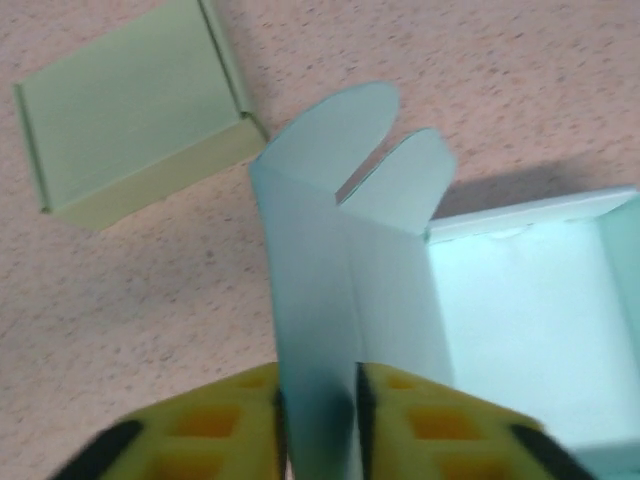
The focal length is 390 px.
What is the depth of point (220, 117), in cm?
23.6
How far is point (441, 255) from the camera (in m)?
0.24
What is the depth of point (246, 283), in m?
0.26
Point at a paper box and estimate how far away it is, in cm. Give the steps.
Pixel: (138, 115)
Opposite edges: (97, 40), (169, 192)
Size in the image = √((169 − 97)² + (192 − 40)²) = 168 px
Actual size ≈ 11.1 cm
Depth = focal length × actual size ÷ size in the image = 390 × 11.1 ÷ 168 = 25.8 cm
